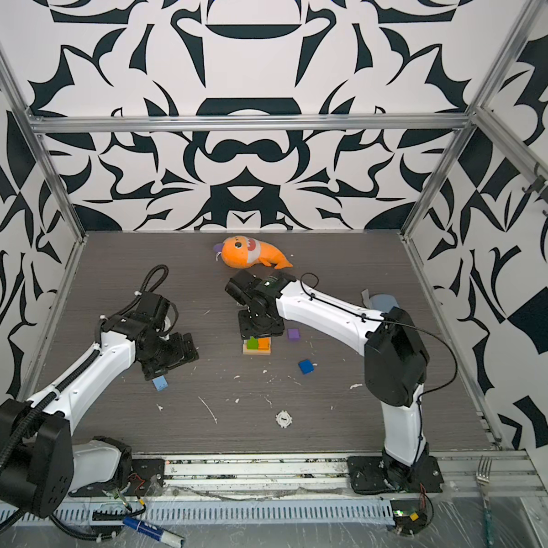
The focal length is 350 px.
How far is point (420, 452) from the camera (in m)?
0.63
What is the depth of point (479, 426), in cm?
82.7
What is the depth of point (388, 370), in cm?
49.2
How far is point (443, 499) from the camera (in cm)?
71.5
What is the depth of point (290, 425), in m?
0.82
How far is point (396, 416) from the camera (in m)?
0.58
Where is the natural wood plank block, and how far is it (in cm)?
(246, 351), 93.5 cm
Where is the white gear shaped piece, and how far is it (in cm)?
(284, 419), 83.1 cm
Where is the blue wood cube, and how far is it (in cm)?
(306, 366), 92.0 cm
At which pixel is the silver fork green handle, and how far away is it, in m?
(482, 476), 0.749 m
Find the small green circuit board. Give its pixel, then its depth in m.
(408, 519), 0.711 m
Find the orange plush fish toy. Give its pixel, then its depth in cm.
(241, 256), 106.5 cm
